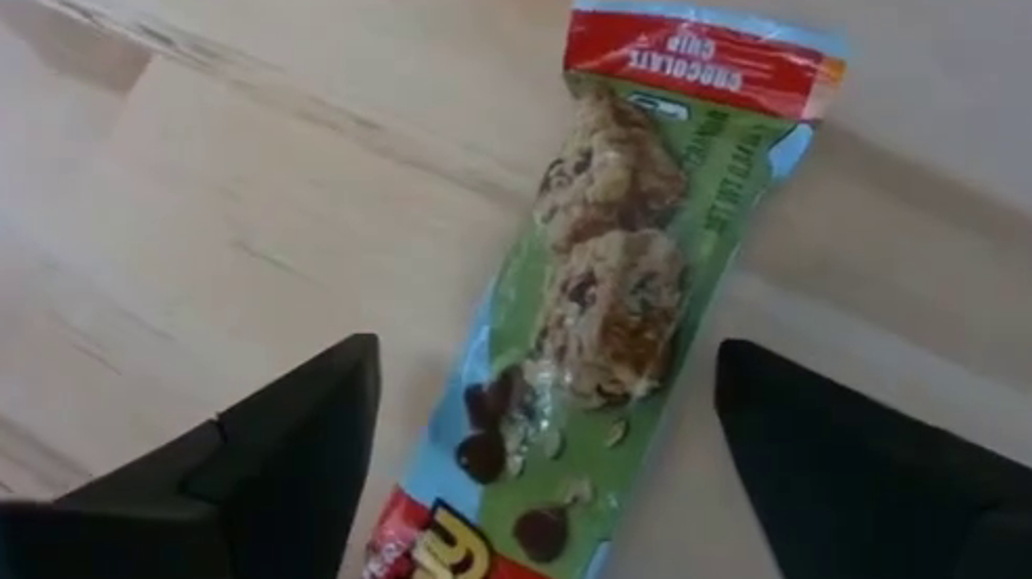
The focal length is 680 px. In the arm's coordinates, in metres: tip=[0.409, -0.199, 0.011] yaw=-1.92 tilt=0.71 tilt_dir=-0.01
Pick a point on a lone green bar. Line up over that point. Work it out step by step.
Lone green bar: at (611, 326)
Spot straight below the gripper: (562, 374)
Error right in the picture: about 0.010 m
Error up in the picture: about 0.005 m
Picture right, in the arm's axes = (cos(yaw), sin(yaw)) = (cos(-1.92), sin(-1.92)) = (-0.342, -0.940)
Picture up, in the arm's axes = (-sin(yaw), cos(yaw)) = (0.940, -0.342)
Move = error right * picture right + error up * picture up = 0.010 * (-0.342, -0.940) + 0.005 * (0.940, -0.342) = (0.001, -0.011) m
Target = tip + move = (0.409, -0.199) + (0.001, -0.011) = (0.410, -0.210) m
Distance to move = sqrt(0.001^2 + (-0.011)^2) = 0.011 m
Already lined up (within 0.02 m)? 0.011 < 0.02, so yes
